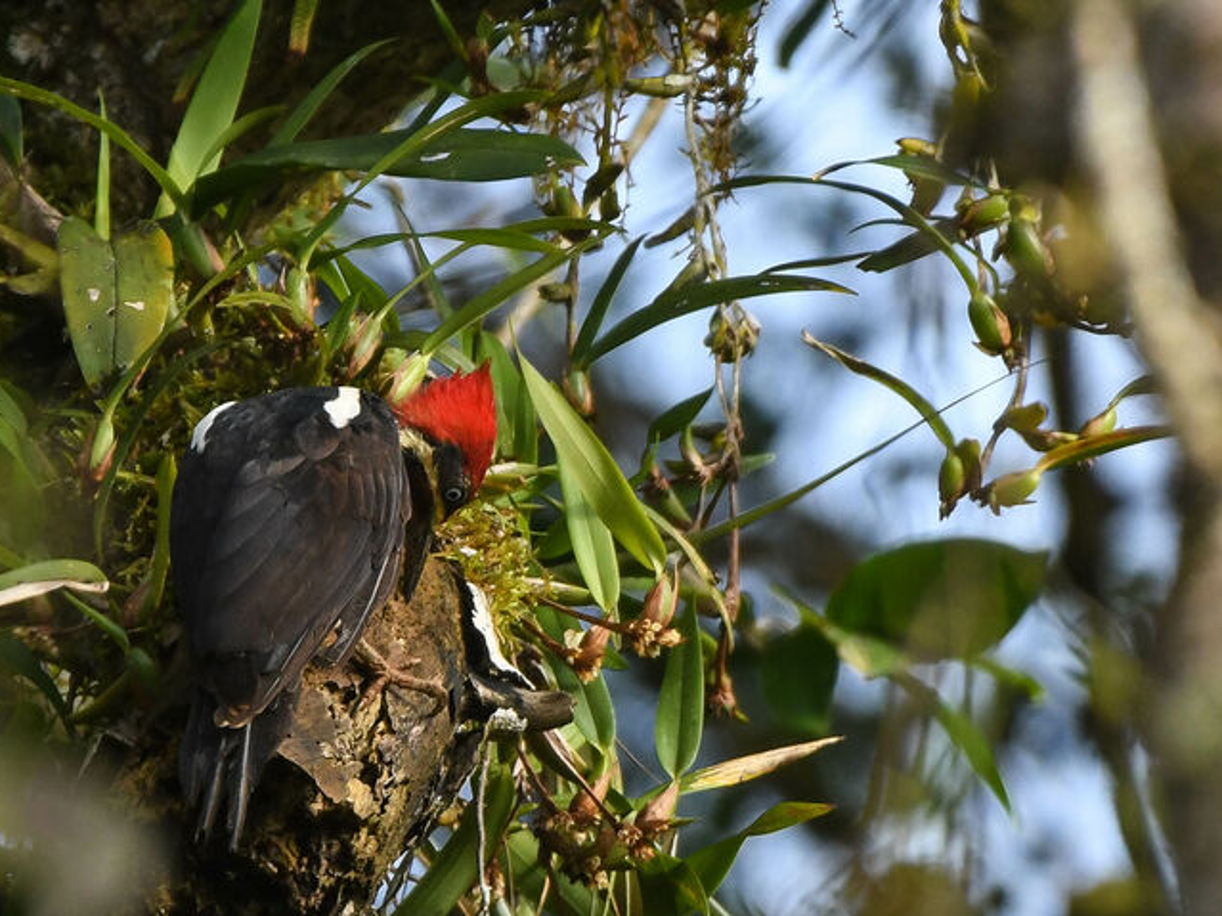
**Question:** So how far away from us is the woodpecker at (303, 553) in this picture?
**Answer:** 119 cm or so.

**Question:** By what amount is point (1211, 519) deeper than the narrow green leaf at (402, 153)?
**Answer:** Approximately 41 cm.

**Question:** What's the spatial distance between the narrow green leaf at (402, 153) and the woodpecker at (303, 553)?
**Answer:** I'd say 25 cm.

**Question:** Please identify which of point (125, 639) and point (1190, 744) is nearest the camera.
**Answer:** Point (125, 639), I think.

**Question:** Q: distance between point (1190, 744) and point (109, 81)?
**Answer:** About 80 cm, straight-line.

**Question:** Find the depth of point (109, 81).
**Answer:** Estimated at 142 cm.

